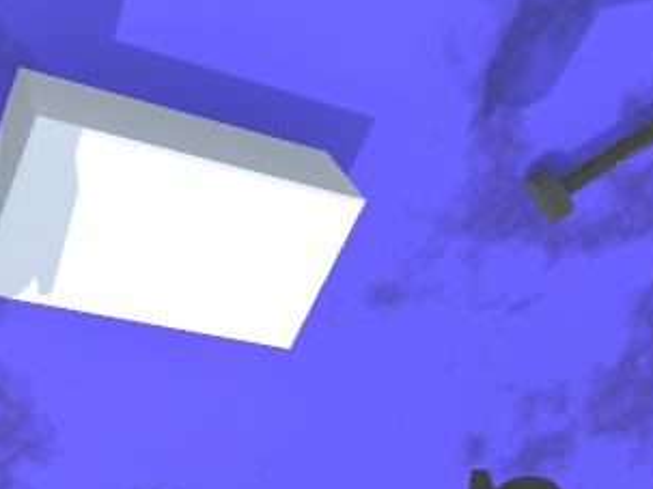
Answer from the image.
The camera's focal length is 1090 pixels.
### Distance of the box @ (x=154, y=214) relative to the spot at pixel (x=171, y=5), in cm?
3.9

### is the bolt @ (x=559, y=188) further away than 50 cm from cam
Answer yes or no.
No

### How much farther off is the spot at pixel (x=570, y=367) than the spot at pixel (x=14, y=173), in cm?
11.1

